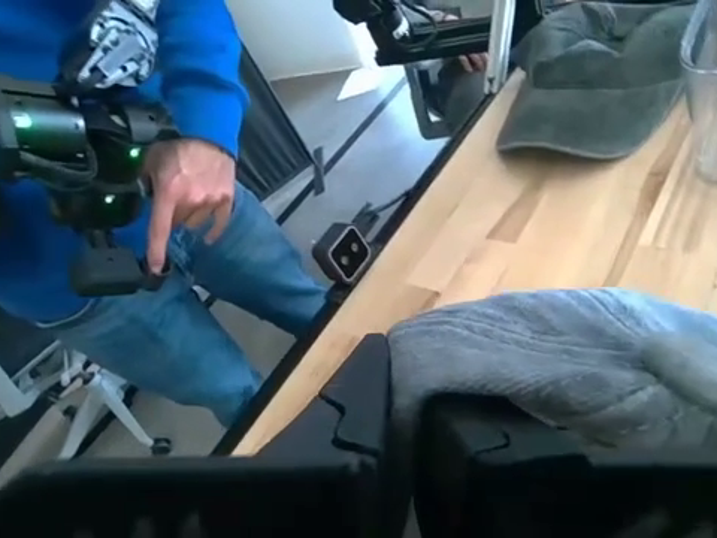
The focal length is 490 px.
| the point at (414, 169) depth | 2.268 metres |
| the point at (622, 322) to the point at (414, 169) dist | 2.241 metres |
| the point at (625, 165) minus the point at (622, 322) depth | 0.361 metres |
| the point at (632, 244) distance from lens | 0.387 metres |
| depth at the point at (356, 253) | 0.487 metres |
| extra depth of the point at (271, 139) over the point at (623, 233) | 2.080 metres |
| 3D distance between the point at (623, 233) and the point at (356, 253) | 0.238 metres |
